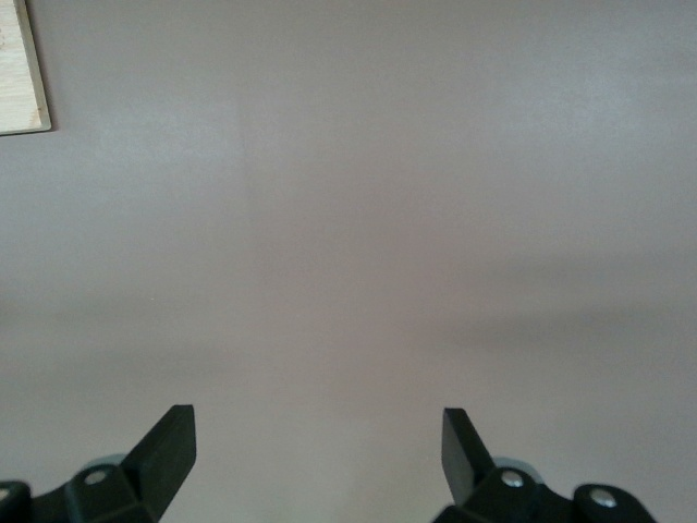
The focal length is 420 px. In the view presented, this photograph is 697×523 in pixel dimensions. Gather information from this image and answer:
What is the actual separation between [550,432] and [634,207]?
0.312 m

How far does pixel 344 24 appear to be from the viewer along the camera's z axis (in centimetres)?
47.6

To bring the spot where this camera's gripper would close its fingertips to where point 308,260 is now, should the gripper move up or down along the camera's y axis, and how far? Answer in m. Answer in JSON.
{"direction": "up", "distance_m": 0.063}

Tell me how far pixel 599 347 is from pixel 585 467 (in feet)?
0.585

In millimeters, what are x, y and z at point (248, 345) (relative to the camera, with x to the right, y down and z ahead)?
(-136, 109, 557)

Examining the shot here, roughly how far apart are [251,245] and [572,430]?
495mm

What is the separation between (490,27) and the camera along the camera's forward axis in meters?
0.472

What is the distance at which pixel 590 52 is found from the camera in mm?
473

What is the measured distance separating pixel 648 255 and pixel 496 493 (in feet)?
1.765

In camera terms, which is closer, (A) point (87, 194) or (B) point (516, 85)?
(B) point (516, 85)

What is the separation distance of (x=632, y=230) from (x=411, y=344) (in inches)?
12.05

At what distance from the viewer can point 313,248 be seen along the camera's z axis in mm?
529

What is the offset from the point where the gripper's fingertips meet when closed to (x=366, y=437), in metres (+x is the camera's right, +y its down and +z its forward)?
(0.032, 0.180, 0.415)

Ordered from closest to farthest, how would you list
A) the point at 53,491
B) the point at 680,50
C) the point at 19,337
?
the point at 53,491, the point at 680,50, the point at 19,337

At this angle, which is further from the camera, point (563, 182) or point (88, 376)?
point (88, 376)

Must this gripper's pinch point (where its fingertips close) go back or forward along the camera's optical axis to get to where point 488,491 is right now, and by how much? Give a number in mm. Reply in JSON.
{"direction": "back", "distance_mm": 64}

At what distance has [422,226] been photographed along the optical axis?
51.9cm

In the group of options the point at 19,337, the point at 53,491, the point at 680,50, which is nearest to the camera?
the point at 53,491

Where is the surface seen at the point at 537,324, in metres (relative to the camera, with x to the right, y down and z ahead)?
(0.239, 0.078, 0.539)

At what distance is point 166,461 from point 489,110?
485mm

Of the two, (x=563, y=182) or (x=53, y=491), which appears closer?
(x=53, y=491)

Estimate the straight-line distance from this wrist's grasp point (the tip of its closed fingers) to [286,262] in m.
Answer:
0.381

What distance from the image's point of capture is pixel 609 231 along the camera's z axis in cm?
51.2

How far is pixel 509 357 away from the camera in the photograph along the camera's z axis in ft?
1.802

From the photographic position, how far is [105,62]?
1.614 ft

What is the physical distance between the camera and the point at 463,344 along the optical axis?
54.8cm

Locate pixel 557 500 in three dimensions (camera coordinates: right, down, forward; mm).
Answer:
(51, 59, 103)
